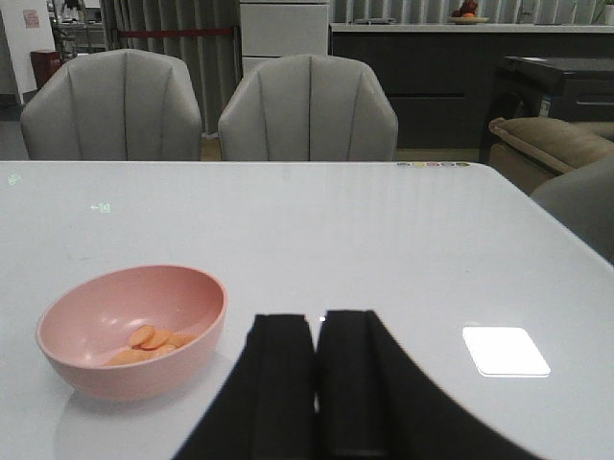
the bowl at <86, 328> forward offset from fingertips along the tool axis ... 23.0cm
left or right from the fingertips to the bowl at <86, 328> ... left
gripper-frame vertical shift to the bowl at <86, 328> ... down 14.6cm
